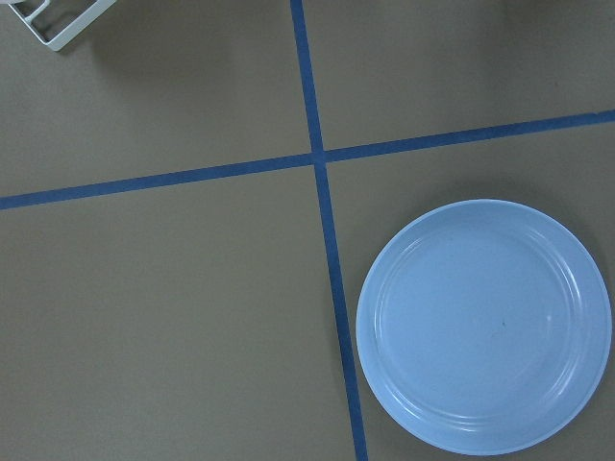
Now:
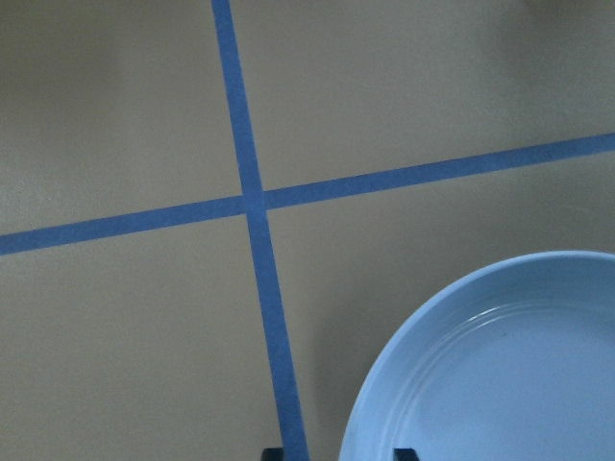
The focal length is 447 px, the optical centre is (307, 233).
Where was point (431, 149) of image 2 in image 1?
[427, 127]
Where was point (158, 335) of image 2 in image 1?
[266, 232]
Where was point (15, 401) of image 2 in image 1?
[193, 262]
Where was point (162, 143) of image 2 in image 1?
[263, 117]
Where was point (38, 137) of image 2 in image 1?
[187, 110]
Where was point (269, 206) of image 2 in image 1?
[327, 160]
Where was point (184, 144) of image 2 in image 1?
[276, 118]
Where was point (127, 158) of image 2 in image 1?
[242, 127]
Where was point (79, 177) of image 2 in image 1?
[215, 137]
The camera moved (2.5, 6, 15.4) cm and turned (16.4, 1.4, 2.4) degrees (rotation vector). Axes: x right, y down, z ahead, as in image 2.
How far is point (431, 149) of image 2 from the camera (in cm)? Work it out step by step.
In image 1: (427, 127)
Lens distortion: small
Corrected for the turn = (427, 127) rotated by (-16.4, -1.4, -2.4) degrees = (410, 253)
Parallax in y = 253 − 149 = 104 px
Pixels from centre = 253 − 233 = 20 px
Depth = (focal length × move down − pixels from centre × move ahead) / parallax = (447 × 6 − 20 × 15.4) / 104 = (2682 − 308) / 104 = 2374 / 104 = 22.8 cm
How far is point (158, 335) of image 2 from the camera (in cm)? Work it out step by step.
In image 1: (266, 232)
Lens distortion: small
Corrected for the turn = (266, 232) rotated by (-16.4, -1.4, -2.4) degrees = (256, 366)
Parallax in x = 256 − 158 = 98 px
Pixels from centre = 256 − 307 = -51 px
Depth = (focal length × move right − pixels from centre × move ahead) / parallax = (447 × 2.5 − (-51) × 15.4) / 98 = (1117.5 − (-785.4)) / 98 = 1902.9 / 98 = 19.4 cm
